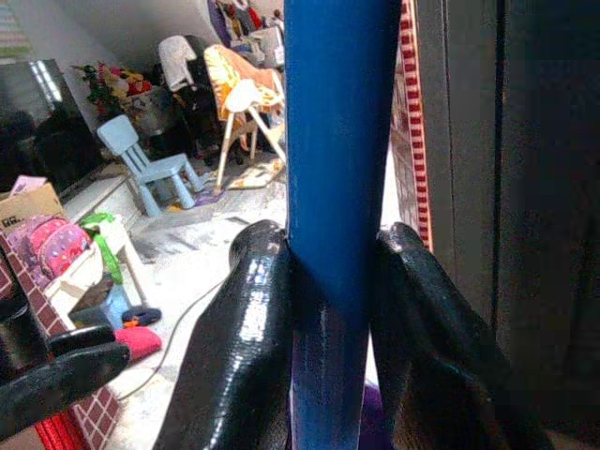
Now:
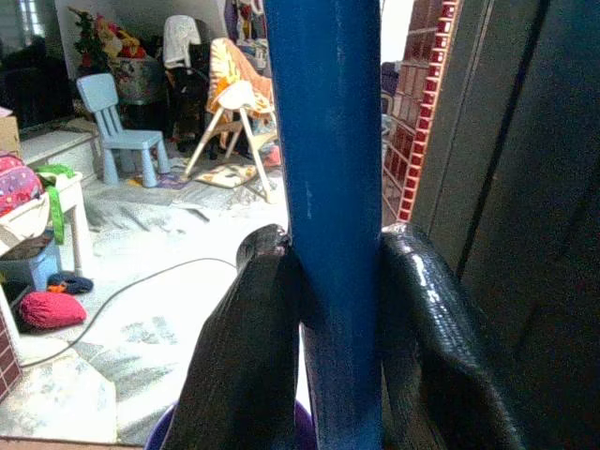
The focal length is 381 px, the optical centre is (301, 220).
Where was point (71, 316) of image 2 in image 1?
[149, 345]
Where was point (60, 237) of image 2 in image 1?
[118, 278]
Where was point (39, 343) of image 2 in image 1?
[129, 376]
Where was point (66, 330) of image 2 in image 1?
[148, 359]
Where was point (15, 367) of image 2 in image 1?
[114, 401]
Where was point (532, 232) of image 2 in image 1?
[561, 144]
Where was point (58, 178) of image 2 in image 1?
[101, 225]
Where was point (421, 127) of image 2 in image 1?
[408, 72]
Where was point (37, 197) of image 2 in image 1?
[88, 248]
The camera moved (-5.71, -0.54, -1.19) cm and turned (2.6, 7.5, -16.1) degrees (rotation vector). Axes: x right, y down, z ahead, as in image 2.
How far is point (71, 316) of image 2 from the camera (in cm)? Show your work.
In image 1: (149, 345)
Lens distortion: small
Without the rotation = (149, 345) rotated by (-2.6, -7.5, 16.1) degrees = (51, 315)
Shift in x = 51 − 71 = -20 px
Pixels from centre = 51 − 301 = -250 px
Depth = (focal length × move right − pixels from centre × move ahead) ÷ shift = (381 × (-5.71) − (-250) × (-1.19)) ÷ (-20) = (-2175.51 − 297.5) ÷ (-20) = -2473.01 ÷ (-20) = 123.7 cm
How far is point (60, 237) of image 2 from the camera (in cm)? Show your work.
In image 1: (118, 278)
Lens distortion: small
Without the rotation = (118, 278) rotated by (-2.6, -7.5, 16.1) degrees = (39, 236)
Shift in x = 39 − 60 = -21 px
Pixels from centre = 39 − 301 = -262 px
Depth = (focal length × move right − pixels from centre × move ahead) ÷ shift = (381 × (-5.71) − (-262) × (-1.19)) ÷ (-21) = (-2175.51 − 311.78) ÷ (-21) = -2487.29 ÷ (-21) = 118.4 cm
